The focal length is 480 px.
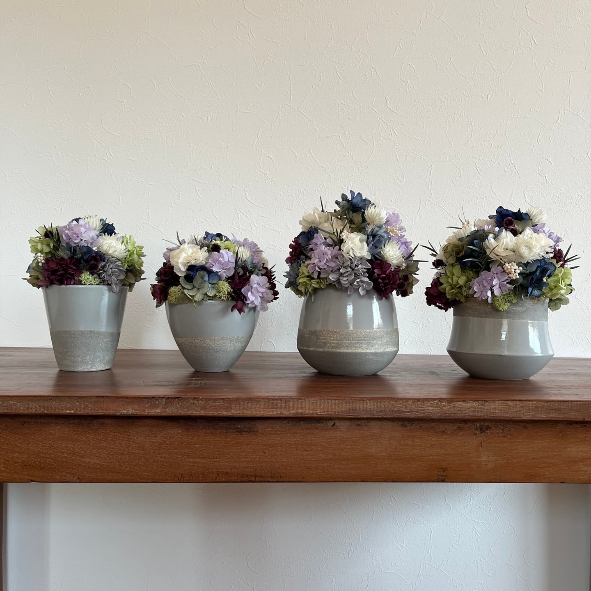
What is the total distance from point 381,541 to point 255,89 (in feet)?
3.43

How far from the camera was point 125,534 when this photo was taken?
1059 millimetres

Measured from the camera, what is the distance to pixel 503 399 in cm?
59

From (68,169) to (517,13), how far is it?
106cm

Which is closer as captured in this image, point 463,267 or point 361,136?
point 463,267

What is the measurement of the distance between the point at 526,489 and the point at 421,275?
0.53m

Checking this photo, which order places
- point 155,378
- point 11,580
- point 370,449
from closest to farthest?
point 370,449 → point 155,378 → point 11,580

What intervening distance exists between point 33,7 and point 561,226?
4.19ft

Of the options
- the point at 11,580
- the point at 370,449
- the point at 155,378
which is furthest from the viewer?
the point at 11,580

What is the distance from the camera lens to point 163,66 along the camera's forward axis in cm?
107

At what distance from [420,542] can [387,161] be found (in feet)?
2.79

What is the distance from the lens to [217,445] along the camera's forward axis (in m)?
0.59

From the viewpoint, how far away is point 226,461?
0.59 metres

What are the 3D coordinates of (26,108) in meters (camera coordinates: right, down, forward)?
(-0.60, -0.42, 1.07)

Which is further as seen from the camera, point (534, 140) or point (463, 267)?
point (534, 140)

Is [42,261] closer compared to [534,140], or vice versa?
[42,261]

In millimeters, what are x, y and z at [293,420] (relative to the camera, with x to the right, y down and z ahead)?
(-3, 155, 599)

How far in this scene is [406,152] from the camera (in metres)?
1.07

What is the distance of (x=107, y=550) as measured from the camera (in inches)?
41.6

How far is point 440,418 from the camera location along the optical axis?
59 centimetres

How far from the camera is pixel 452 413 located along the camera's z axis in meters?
0.59

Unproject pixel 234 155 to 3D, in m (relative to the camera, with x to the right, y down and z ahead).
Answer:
(-0.13, -0.31, 1.07)

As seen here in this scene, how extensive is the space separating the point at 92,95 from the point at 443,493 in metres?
1.18
